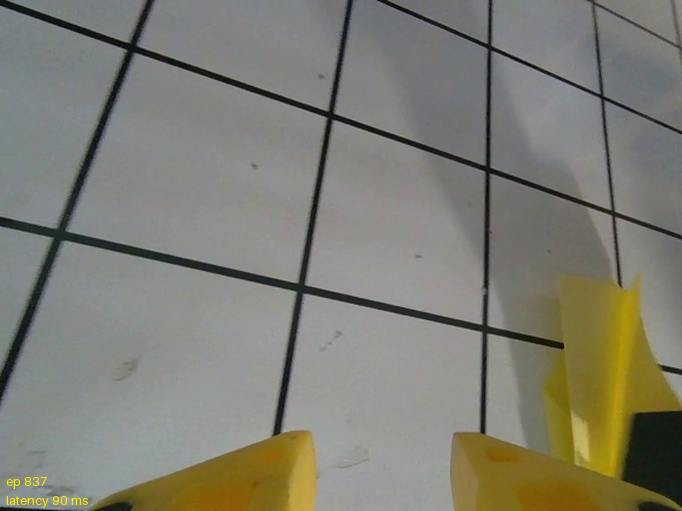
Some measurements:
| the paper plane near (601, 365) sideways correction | 4.9 inches to the right. |
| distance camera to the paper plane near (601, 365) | 10.1 inches. |
